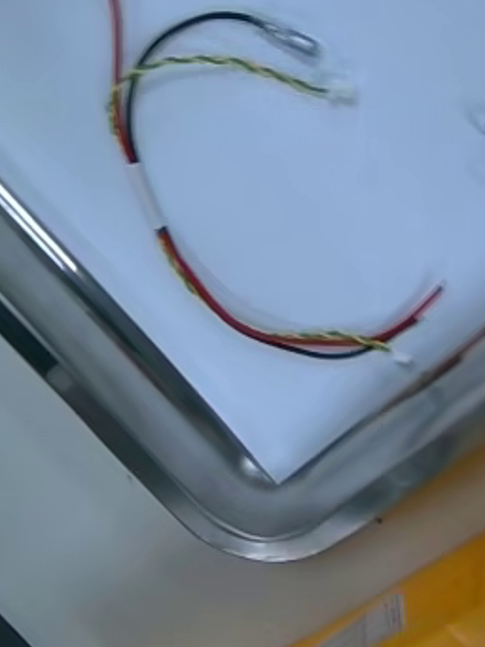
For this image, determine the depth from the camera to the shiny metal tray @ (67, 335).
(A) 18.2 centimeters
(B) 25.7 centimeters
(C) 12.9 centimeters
(B) 25.7 centimeters
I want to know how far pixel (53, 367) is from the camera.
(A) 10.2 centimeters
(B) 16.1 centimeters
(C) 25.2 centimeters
(C) 25.2 centimeters
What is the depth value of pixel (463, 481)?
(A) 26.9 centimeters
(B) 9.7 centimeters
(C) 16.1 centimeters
(A) 26.9 centimeters
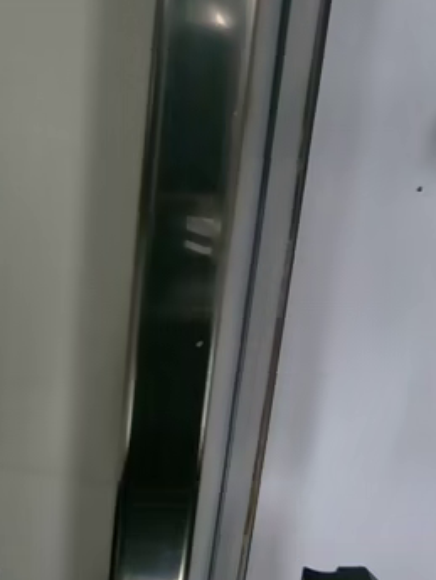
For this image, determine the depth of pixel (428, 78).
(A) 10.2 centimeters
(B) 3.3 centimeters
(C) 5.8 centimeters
(A) 10.2 centimeters
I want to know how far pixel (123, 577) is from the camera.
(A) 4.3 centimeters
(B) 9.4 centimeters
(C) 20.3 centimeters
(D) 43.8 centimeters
(B) 9.4 centimeters
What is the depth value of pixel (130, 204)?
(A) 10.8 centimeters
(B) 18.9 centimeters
(A) 10.8 centimeters
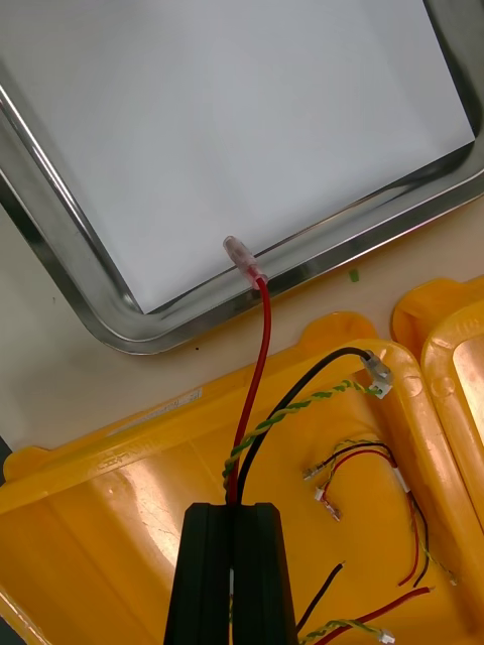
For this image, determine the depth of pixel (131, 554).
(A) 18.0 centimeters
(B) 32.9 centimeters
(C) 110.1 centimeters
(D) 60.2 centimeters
(B) 32.9 centimeters
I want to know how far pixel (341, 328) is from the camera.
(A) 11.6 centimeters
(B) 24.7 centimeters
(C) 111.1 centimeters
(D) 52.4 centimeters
(B) 24.7 centimeters
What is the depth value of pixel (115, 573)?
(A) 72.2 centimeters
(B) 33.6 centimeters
(B) 33.6 centimeters
